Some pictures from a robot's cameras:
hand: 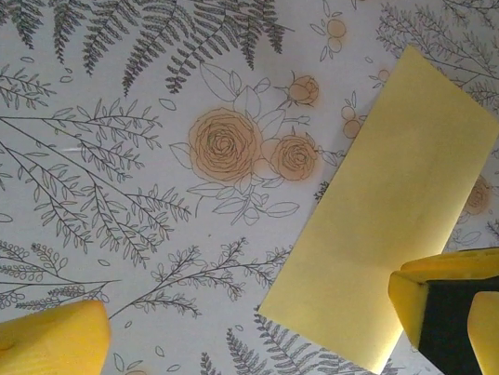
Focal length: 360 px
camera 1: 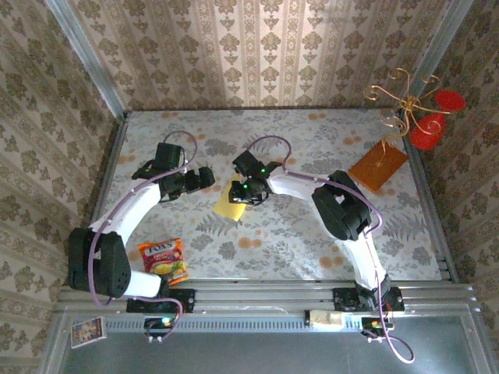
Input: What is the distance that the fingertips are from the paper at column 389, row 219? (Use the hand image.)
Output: 0.160 meters
